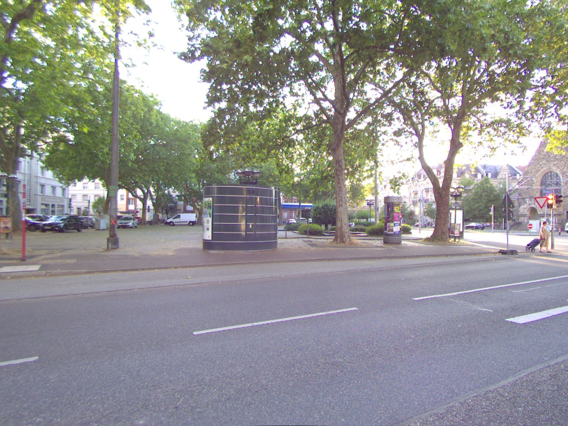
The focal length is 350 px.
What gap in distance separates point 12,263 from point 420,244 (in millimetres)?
17387

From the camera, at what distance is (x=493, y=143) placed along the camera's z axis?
2624 cm

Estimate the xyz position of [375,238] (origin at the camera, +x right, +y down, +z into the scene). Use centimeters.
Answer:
(603, 164, 2303)

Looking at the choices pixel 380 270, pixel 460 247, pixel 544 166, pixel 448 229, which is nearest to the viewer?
pixel 380 270

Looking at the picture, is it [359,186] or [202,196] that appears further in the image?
[359,186]

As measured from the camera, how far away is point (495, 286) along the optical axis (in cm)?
779

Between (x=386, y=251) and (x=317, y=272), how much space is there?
6.43 m

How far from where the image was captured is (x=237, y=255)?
13.7 metres

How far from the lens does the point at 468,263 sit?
41.9 ft

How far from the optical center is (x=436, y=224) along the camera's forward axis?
75.6ft

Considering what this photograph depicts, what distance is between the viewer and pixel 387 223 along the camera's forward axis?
21.2m

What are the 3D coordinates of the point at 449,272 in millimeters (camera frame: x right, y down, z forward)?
(4879, 1684, 10156)

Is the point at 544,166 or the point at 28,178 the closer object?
the point at 28,178

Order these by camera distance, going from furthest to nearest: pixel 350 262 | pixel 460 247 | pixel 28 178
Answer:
1. pixel 28 178
2. pixel 460 247
3. pixel 350 262

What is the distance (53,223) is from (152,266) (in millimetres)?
22768

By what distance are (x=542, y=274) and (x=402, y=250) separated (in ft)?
22.2

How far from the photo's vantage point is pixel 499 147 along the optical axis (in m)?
26.3

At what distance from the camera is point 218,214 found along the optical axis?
14514 mm

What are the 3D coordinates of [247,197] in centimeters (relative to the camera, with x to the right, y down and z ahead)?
(-153, -60, 1469)

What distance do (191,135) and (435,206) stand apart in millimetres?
27492

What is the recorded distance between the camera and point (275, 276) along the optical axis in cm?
997

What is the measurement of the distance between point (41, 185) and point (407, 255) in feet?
221

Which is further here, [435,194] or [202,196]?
[435,194]
